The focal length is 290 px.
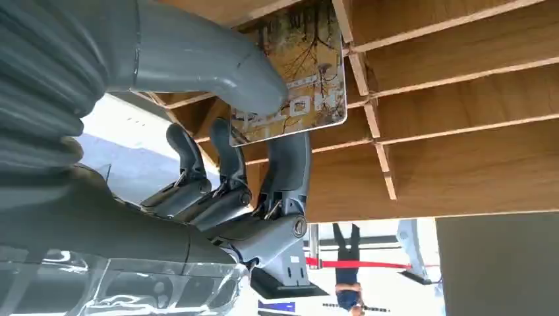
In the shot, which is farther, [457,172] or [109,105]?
[109,105]

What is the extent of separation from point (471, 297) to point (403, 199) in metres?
0.104

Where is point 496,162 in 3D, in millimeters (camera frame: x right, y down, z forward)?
(129, 1, 169)

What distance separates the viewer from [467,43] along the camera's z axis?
12.3 centimetres

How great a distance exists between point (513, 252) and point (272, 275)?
127.2 cm

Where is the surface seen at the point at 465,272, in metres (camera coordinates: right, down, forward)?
(0.147, 0.089, 0.225)

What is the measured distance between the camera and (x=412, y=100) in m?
0.157

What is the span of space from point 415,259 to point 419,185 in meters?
3.409

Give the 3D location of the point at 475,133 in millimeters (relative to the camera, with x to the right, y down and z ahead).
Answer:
(126, -17, 183)

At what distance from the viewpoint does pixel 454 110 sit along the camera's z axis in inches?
5.63

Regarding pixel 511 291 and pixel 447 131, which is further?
pixel 511 291

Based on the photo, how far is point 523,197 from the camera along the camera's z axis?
0.510ft

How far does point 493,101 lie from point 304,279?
143.5 cm

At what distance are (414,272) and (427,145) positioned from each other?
3.413 m

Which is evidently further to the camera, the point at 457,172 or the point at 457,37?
the point at 457,172

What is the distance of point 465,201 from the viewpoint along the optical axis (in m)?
0.169

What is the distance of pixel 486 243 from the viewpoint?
0.225m

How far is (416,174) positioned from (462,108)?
0.200 feet

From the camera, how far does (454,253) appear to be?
235 millimetres

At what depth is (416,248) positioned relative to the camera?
3142mm

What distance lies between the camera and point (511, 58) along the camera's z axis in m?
0.112

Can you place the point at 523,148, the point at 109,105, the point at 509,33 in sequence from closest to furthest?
the point at 509,33, the point at 523,148, the point at 109,105

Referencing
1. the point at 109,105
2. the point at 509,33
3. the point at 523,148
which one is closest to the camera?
the point at 509,33
